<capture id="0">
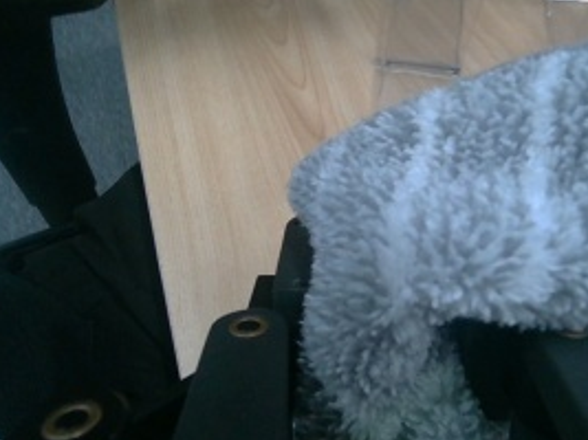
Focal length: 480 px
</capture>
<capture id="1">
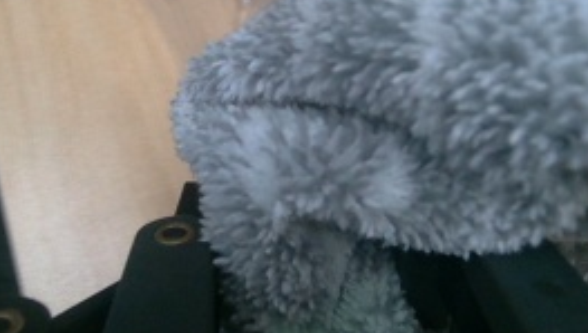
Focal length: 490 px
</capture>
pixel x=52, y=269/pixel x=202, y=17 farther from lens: pixel x=202, y=17
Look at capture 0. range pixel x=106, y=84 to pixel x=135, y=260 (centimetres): 93.9
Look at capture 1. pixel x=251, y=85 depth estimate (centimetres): 7.7
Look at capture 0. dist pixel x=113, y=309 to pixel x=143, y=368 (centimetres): 4.6
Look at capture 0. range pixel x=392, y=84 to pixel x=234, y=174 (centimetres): 10.7
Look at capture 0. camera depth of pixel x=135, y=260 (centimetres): 32.6
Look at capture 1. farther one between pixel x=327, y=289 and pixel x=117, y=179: pixel x=117, y=179
